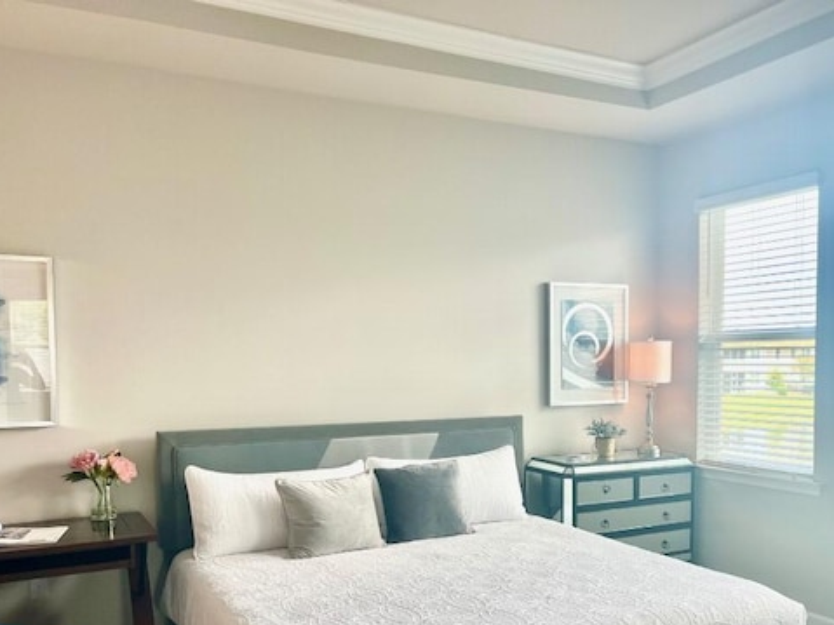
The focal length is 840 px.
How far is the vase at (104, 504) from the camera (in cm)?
365.6
